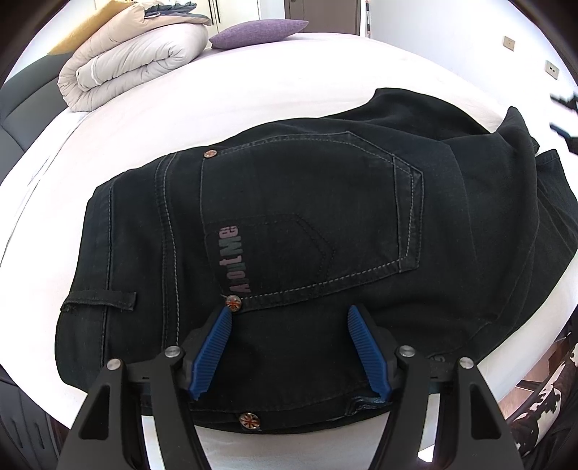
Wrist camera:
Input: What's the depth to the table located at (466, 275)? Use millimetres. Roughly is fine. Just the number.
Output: Table not found
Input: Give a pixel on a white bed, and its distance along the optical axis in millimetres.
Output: (252, 83), 305 mm
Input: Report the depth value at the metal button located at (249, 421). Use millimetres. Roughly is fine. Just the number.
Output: 86
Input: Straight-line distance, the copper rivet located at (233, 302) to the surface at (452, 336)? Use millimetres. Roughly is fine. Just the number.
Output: 126
